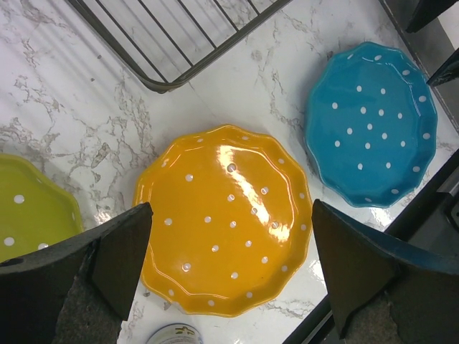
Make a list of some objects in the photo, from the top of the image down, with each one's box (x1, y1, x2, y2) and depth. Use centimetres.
1. metal wire rack: [67, 0, 291, 93]; 28.1 cm
2. blue polka dot plate: [305, 42, 437, 207]; 34.8 cm
3. yellow polka dot plate: [133, 125, 312, 317]; 30.0 cm
4. yellow polka dot plate: [0, 153, 83, 262]; 24.5 cm

